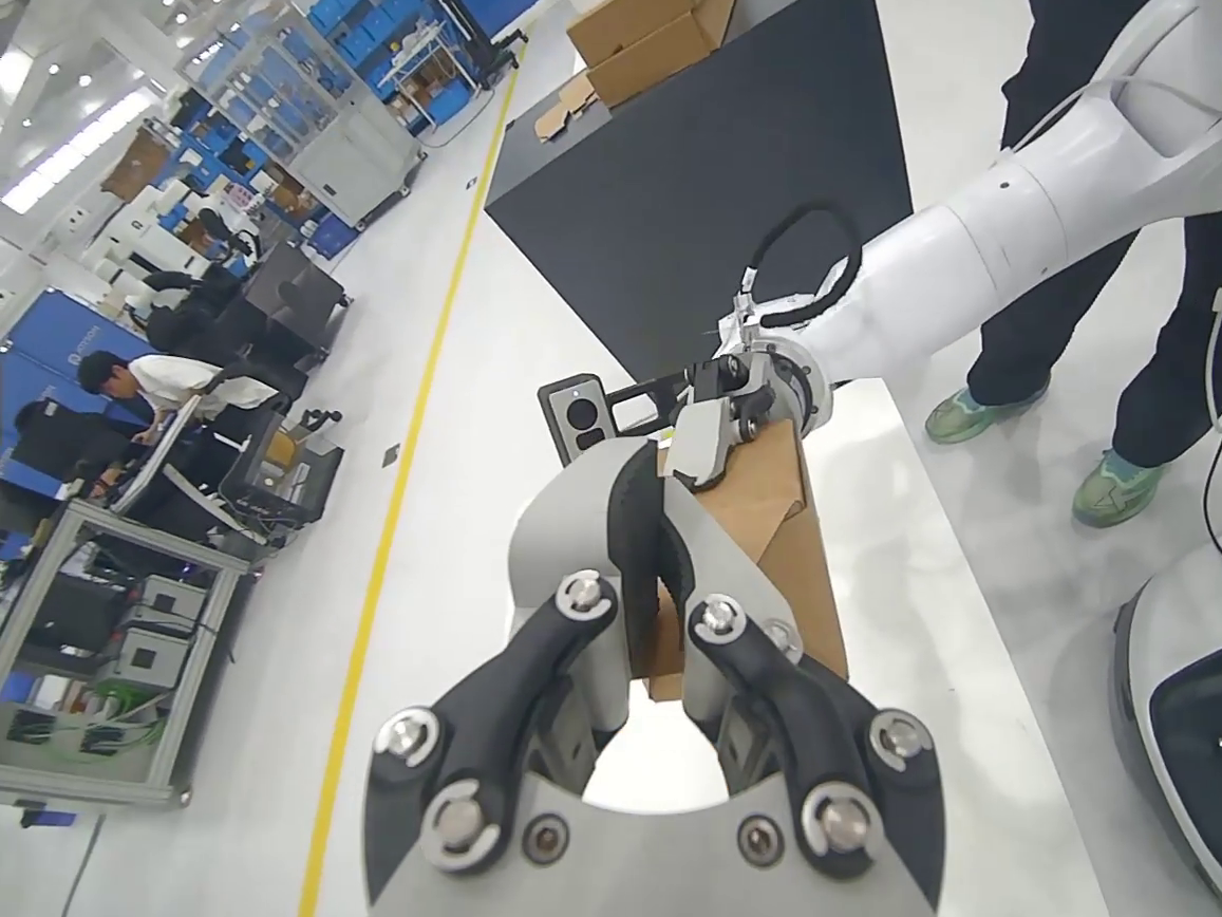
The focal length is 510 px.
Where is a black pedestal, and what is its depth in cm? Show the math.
Pixel: (640, 213)
Opposite edges: (549, 281), (883, 45)
Apparent size = sqrt((883 - 549)^2 + (281 - 45)^2) = 409 px
Actual size ≈ 70.7 cm
Distance from the camera = focal length * actual size / apparent size = 510 * 70.7 / 409 = 88.2 cm
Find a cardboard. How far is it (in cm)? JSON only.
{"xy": [763, 504], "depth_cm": 16.2}
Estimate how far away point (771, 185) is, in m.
0.912
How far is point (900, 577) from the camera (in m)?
0.498
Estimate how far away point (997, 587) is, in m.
1.038
